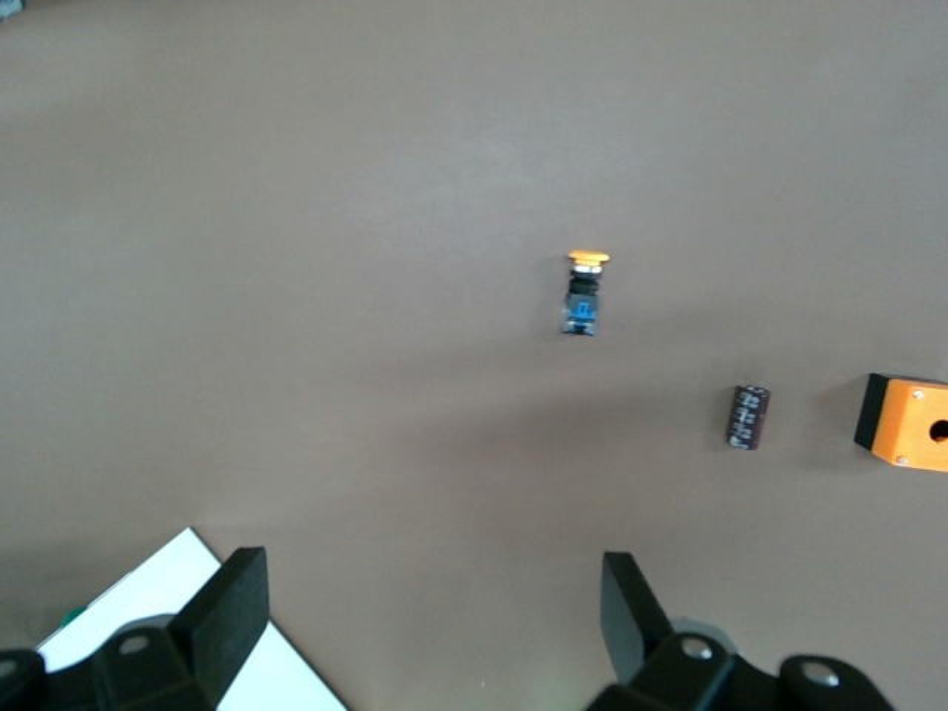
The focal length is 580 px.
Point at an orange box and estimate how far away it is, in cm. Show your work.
Location: (904, 418)
Endpoints: (899, 466), (910, 378)
Size in the image = sqrt((910 - 899)^2 + (466 - 378)^2) = 89 px
Actual size: about 8.3 cm
Depth = focal length * actual size / size in the image = 580 * 8.3 / 89 = 54.1 cm
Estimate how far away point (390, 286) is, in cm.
59.7
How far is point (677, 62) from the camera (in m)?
0.536
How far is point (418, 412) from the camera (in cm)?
62.1
